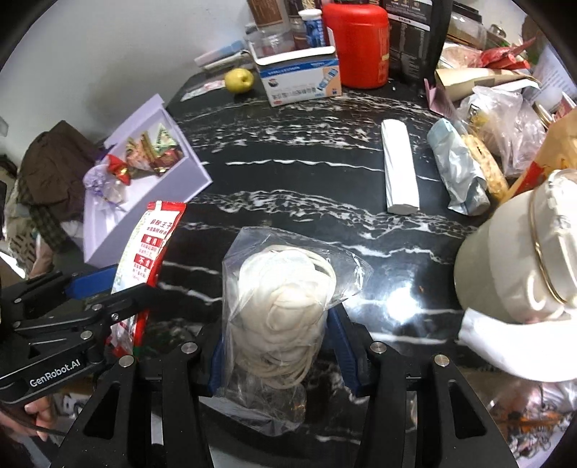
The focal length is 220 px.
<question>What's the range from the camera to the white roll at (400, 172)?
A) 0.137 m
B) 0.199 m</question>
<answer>B</answer>
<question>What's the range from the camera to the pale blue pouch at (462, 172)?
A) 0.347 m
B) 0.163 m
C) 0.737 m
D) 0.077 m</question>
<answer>B</answer>
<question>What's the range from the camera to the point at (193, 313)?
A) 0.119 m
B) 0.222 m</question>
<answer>B</answer>
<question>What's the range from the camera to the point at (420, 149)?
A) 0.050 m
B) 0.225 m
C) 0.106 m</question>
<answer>B</answer>
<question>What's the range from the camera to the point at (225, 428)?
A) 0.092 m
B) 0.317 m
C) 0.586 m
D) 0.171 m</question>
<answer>D</answer>
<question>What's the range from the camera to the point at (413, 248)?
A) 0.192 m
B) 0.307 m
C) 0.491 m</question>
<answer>A</answer>
